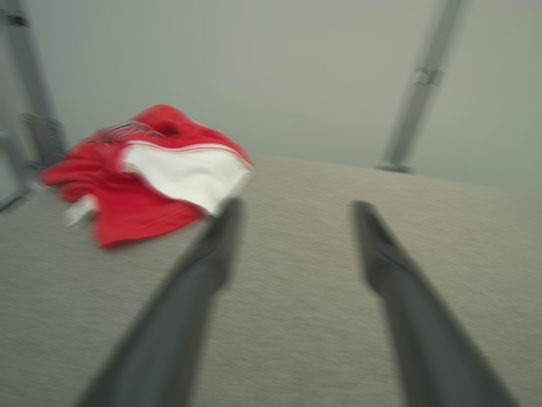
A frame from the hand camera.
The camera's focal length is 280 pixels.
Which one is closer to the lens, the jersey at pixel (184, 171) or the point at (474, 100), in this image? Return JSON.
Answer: {"result": "jersey at pixel (184, 171)"}
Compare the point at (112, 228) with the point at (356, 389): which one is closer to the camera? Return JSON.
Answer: {"result": "point at (356, 389)"}
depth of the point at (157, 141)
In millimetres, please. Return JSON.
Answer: {"result_mm": 321}
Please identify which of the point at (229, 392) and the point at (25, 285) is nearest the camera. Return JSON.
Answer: {"result": "point at (229, 392)"}
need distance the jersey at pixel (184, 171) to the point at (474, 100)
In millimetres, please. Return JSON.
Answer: {"result_mm": 675}
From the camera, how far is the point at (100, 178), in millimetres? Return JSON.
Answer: {"result_mm": 272}
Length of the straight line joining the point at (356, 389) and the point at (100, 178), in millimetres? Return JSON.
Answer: {"result_mm": 279}
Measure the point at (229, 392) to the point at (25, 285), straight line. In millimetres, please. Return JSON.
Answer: {"result_mm": 172}
